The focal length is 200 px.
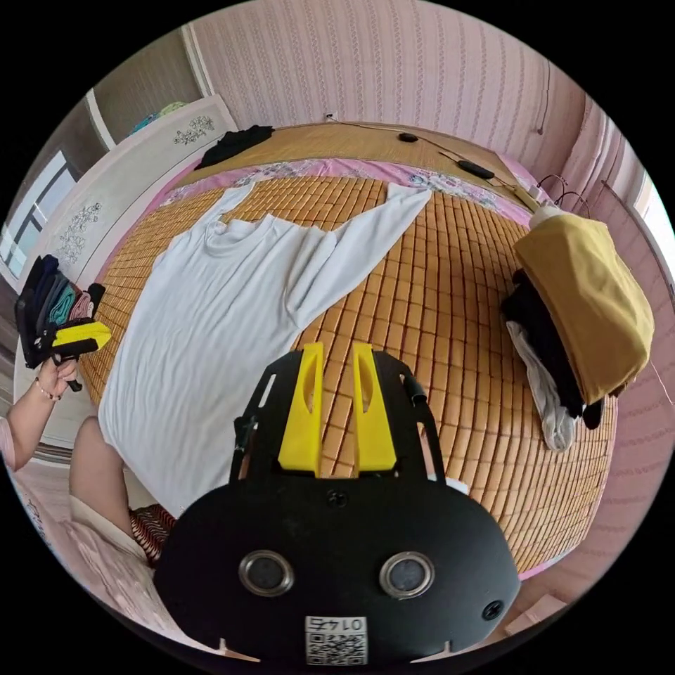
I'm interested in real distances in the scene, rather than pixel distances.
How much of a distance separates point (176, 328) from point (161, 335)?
4.7 centimetres

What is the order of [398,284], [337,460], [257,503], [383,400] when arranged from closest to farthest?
[257,503] → [383,400] → [337,460] → [398,284]

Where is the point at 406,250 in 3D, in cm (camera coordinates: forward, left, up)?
(32.3, -12.1, 17.0)

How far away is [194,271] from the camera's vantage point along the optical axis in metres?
0.360

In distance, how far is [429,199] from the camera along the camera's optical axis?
0.385 metres

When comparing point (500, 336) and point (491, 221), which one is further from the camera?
point (491, 221)

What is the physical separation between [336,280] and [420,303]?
137 mm

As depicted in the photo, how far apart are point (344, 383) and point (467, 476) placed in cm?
21.0

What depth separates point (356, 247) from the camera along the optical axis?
1.077ft

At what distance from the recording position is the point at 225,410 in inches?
9.70

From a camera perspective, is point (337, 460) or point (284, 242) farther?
point (284, 242)

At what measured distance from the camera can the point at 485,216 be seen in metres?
0.359

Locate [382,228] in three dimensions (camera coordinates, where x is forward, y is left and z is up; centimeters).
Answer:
(34.1, -8.4, 22.6)

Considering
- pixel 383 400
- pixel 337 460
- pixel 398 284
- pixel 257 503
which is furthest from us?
pixel 398 284

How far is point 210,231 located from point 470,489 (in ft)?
2.399

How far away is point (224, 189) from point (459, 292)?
805mm

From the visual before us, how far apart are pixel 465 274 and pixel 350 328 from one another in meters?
0.231

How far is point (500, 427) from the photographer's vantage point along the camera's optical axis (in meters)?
0.207

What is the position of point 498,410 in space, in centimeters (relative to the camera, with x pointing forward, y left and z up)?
(21.6, -22.6, -9.4)

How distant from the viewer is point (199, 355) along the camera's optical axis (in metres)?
0.282

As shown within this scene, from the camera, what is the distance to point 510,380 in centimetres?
22.8

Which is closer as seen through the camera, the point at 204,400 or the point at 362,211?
the point at 204,400

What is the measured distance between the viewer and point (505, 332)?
254 millimetres
